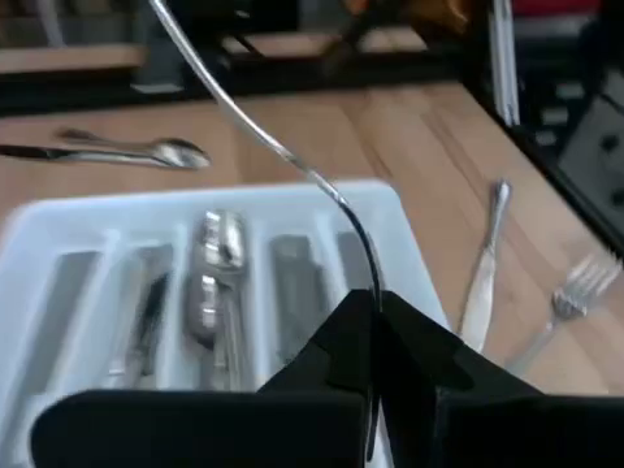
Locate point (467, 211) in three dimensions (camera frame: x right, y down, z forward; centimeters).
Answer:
(15.6, -2.3, 41.9)

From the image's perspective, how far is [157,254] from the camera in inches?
14.25

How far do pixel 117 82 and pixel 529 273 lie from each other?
1.697ft

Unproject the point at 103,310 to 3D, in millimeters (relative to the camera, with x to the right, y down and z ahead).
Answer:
(-159, 58, 321)

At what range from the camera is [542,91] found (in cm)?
62.1

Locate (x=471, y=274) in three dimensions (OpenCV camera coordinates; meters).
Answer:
(0.139, 0.036, 0.364)

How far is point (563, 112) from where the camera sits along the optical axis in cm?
65.3

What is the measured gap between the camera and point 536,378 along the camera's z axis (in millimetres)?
301

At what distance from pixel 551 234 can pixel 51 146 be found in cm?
53.1

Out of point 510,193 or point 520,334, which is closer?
point 520,334

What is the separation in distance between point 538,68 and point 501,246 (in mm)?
360

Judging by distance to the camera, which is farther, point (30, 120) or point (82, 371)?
point (30, 120)

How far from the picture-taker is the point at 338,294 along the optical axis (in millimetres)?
339

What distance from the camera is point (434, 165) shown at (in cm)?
46.6

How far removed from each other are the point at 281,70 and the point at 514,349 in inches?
16.96

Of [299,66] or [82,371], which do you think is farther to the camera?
[299,66]

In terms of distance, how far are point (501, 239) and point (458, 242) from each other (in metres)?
0.043

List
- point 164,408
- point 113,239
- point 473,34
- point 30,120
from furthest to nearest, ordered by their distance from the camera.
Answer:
point 473,34, point 30,120, point 113,239, point 164,408

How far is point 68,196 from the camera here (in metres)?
0.414

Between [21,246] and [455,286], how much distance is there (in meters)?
0.348

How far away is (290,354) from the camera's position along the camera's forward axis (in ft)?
1.003

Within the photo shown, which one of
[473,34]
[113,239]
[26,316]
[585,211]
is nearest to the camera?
[26,316]

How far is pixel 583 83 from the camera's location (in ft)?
2.039
